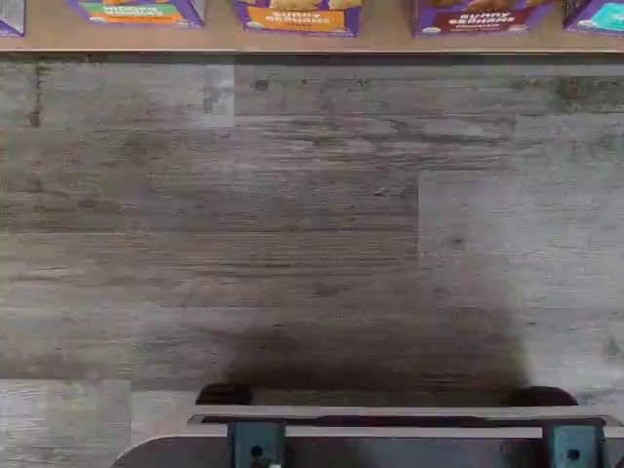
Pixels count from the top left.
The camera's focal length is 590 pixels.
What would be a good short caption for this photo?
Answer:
A robot's wrist camera looks down at a wood-look floor beside a shelf of snack boxes.
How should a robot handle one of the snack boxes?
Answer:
Grip it gently by its sides.
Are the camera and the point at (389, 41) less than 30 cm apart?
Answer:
No.
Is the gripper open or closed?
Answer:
It looks open.
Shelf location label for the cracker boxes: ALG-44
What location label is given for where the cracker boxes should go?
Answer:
The cracker boxes should go to location ALG-44.
